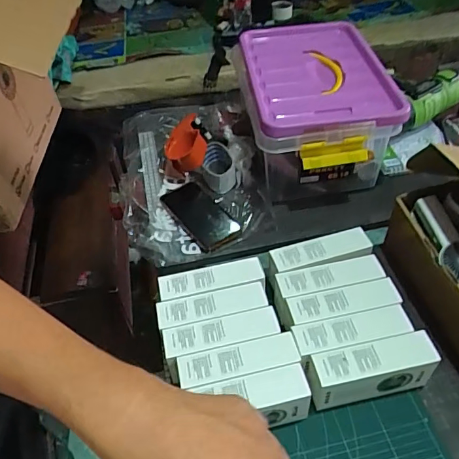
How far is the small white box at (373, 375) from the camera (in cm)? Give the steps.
Edge pixels: (309, 385), (439, 354)
Real size ≈ 16.3 cm
Size in the image = sqrt((439 - 309)^2 + (385 - 354)^2) = 134 px
Focal length ≈ 440 px
Depth = focal length * real size / size in the image = 440 * 16.3 / 134 = 53.5 cm
